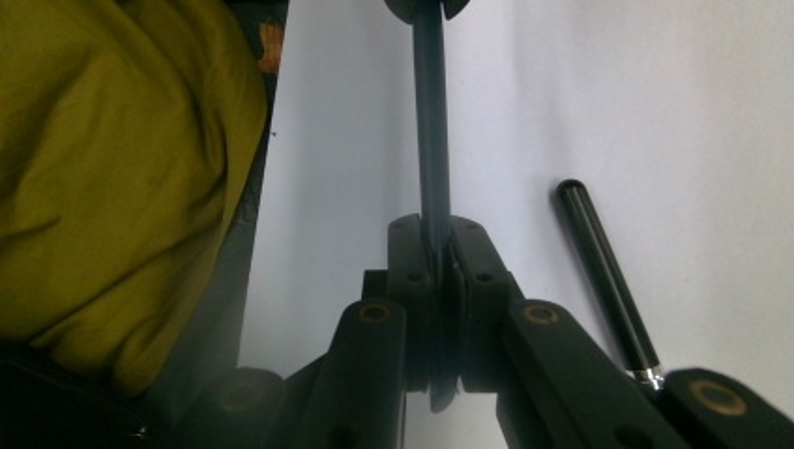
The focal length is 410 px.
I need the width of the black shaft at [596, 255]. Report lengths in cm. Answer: 1.1 cm.
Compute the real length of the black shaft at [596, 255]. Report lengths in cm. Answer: 7.4 cm.
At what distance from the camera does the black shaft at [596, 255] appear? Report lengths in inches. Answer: 6.0 in.
